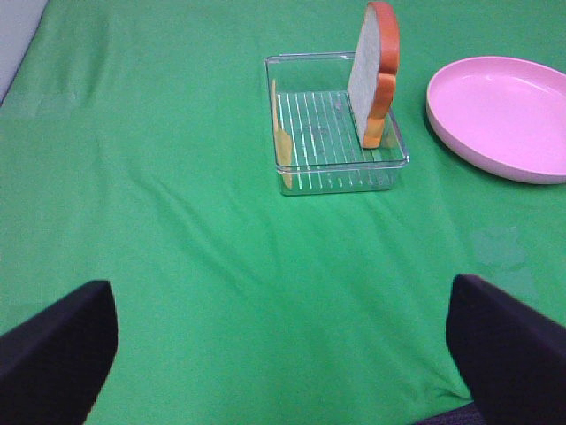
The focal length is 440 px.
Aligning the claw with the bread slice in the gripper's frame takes 3.9 in right and 0.7 in up.
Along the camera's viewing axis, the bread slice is 17.7 in out.
